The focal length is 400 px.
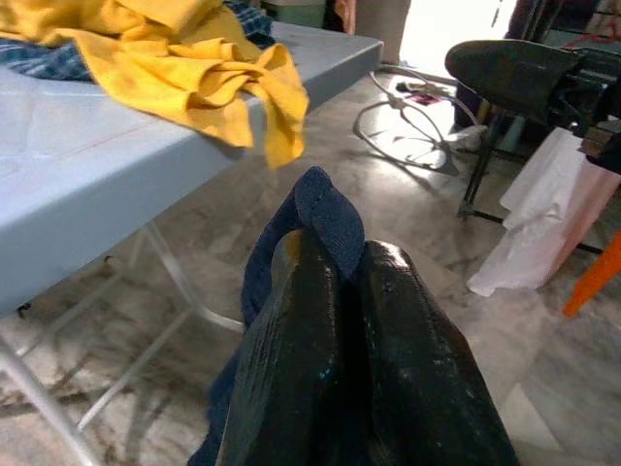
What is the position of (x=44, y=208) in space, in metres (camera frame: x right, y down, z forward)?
(-0.122, -0.012, 0.173)

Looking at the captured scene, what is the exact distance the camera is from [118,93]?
26.9cm

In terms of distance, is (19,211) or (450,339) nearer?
(450,339)

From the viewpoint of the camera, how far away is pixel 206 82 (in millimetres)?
303

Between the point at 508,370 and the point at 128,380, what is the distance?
869 millimetres

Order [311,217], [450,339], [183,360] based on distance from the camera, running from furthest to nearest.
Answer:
[183,360] → [311,217] → [450,339]

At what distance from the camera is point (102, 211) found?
0.653 ft

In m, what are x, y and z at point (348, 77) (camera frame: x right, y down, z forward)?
(0.045, -0.207, 0.510)

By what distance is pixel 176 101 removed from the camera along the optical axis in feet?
0.821

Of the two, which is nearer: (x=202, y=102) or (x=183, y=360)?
(x=202, y=102)

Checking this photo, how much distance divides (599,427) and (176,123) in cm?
103.0

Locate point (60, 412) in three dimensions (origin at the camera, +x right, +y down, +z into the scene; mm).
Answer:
(-410, 287, 618)

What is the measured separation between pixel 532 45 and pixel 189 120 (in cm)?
19.5

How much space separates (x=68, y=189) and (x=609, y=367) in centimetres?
118.4

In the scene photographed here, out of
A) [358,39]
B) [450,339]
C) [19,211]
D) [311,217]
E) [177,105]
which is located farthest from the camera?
[358,39]

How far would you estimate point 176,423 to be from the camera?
788 mm

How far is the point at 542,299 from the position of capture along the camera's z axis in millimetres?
1117

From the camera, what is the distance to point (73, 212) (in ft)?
0.605

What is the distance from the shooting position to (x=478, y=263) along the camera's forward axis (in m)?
1.244

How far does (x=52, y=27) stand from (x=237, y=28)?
6.61 inches

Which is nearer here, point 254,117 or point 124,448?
point 254,117

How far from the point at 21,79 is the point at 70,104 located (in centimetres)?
6.7

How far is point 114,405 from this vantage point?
795 millimetres
